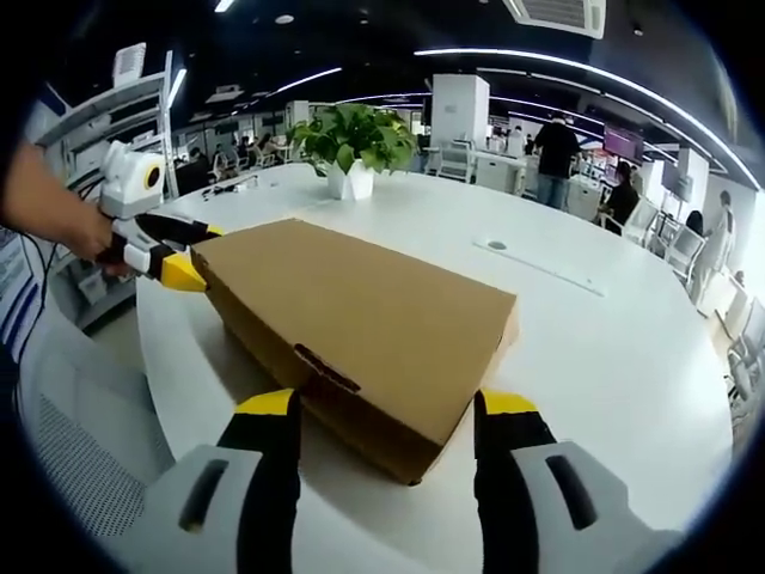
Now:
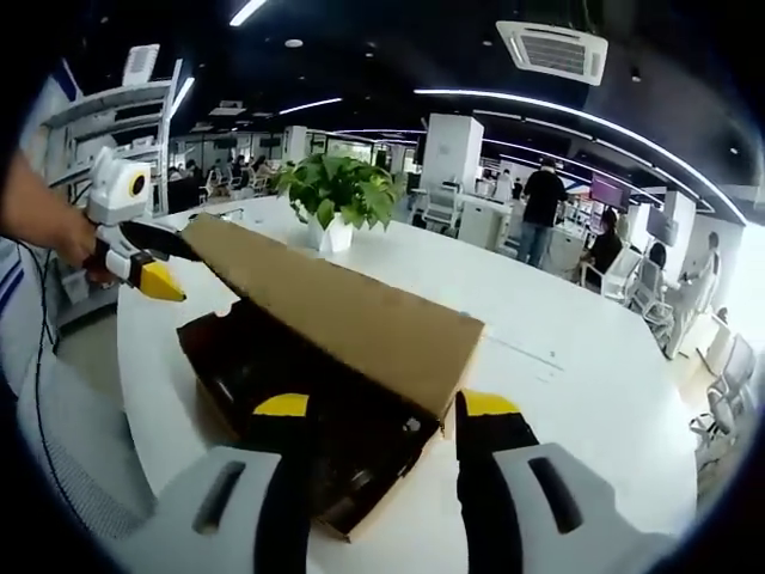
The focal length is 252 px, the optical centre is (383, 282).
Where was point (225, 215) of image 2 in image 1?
[239, 184]
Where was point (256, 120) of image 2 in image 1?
[255, 100]
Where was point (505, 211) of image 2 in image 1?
[519, 164]
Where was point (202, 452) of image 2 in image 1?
[230, 401]
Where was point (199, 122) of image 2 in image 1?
[196, 112]
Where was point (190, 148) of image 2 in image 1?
[192, 139]
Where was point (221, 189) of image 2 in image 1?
[229, 172]
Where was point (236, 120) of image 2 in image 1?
[234, 103]
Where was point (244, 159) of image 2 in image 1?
[248, 140]
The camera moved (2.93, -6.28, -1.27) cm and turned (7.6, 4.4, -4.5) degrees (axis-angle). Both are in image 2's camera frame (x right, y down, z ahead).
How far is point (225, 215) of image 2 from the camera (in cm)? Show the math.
In image 1: (239, 184)
Lens distortion: too large to triangulate
Depth by eye ≈ 96.6 cm
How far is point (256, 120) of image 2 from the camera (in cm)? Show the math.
In image 1: (255, 100)
Lens distortion: too large to triangulate
Depth by eye ≈ 536.8 cm
